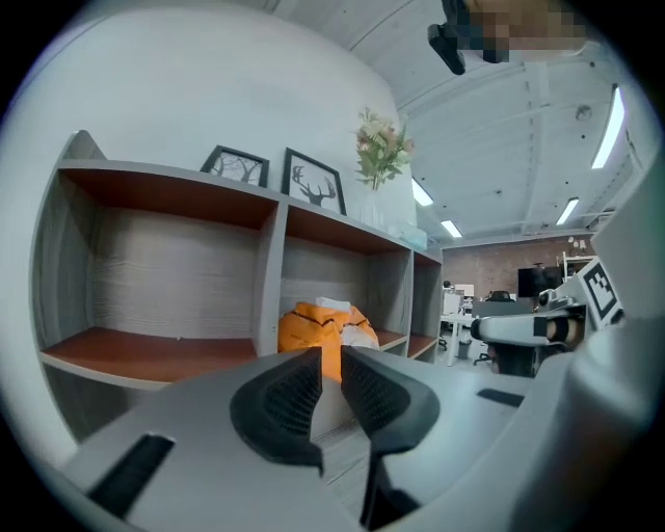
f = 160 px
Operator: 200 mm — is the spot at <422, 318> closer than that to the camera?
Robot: no
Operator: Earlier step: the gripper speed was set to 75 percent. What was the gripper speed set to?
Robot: The gripper speed was set to 75 percent.
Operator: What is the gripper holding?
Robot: Nothing clearly visible.
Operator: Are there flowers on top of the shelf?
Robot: Yes, there are flowers on top of the shelf.
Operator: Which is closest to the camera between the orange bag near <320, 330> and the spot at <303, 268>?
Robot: the orange bag near <320, 330>
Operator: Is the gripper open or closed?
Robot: Slightly open.
